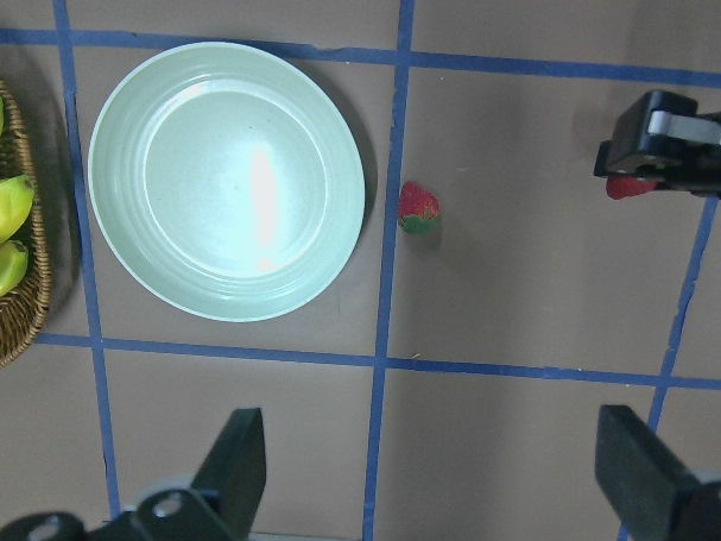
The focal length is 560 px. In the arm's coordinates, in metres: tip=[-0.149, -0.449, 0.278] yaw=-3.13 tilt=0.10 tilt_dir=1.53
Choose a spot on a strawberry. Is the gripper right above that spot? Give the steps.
Strawberry: pixel (418, 205)
Spot straight below the gripper: (414, 230)
Gap right in the image ≈ 0.003 m
Gap up in the image ≈ 0.019 m
Image right, in the arm's axes = (cos(yaw), sin(yaw)) = (cos(-3.13), sin(-3.13)) = (-1.000, -0.012)
Image up, in the arm's axes = (-sin(yaw), cos(yaw)) = (0.012, -1.000)
Move = gap right · image right + gap up · image up = 0.003 · (-1.000, -0.012) + 0.019 · (0.012, -1.000) = (-0.003, -0.019) m
Target = tip + move = (-0.149, -0.449) + (-0.003, -0.019) = (-0.152, -0.468) m
Distance to move = √((-0.003)² + (-0.019)²) = 0.019 m
Lined up (within 0.02 m)? 0.019 < 0.02, so yes
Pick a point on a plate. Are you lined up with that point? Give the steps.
Plate: pixel (226, 177)
Spot straight below the gripper: (414, 230)
Gap right in the image ≈ -0.138 m
Gap up in the image ≈ 0.039 m
Image right, in the arm's axes = (cos(yaw), sin(yaw)) = (cos(-3.13), sin(-3.13)) = (-1.000, -0.012)
Image up, in the arm's axes = (-sin(yaw), cos(yaw)) = (0.012, -1.000)
Move = gap right · image right + gap up · image up = -0.138 · (-1.000, -0.012) + 0.039 · (0.012, -1.000) = (0.138, -0.037) m
Target = tip + move = (-0.149, -0.449) + (0.138, -0.037) = (-0.011, -0.486) m
Distance to move = √(0.138² + (-0.037)²) = 0.143 m
Lined up (within 0.02 m)? 0.143 ≥ 0.02, so no
